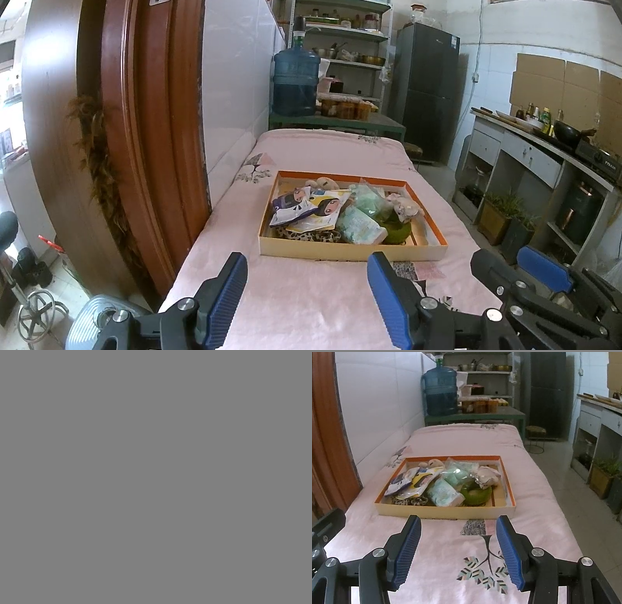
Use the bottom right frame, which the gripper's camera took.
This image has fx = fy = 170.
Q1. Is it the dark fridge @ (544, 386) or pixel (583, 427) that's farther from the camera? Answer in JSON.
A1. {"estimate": "dark fridge @ (544, 386)"}

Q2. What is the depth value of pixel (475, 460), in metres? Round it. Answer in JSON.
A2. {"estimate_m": 0.52}

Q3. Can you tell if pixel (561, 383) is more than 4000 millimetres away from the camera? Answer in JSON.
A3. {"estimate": false}

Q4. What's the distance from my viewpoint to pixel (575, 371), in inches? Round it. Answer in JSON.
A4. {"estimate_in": 68}

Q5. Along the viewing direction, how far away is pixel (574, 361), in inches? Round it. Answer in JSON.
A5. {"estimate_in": 66}

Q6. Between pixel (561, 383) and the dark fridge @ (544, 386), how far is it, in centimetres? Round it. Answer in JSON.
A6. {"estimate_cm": 31}

